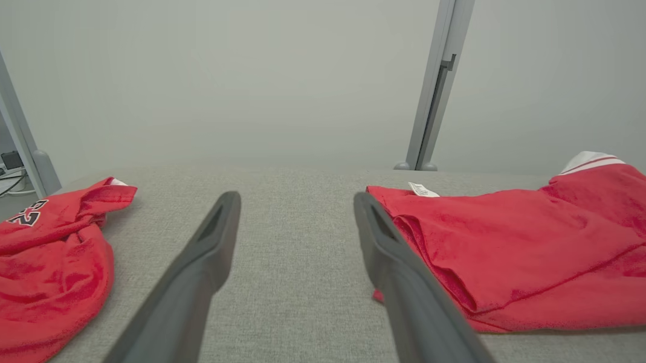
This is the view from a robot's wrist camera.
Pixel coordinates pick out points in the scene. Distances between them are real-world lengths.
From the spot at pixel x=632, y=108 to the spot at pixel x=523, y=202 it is 0.656 meters.
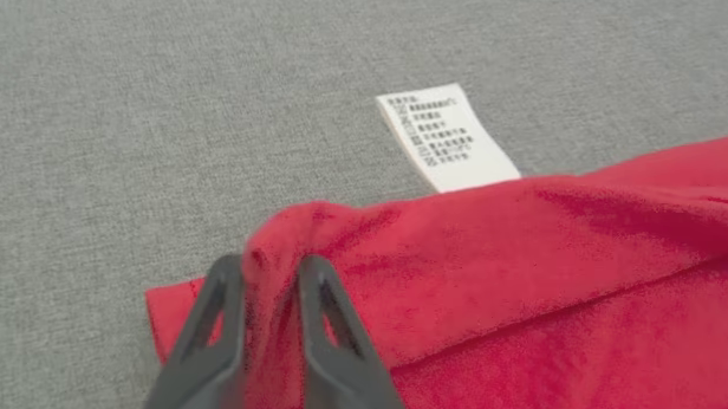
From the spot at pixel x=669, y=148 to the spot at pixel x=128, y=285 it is 0.213 meters.
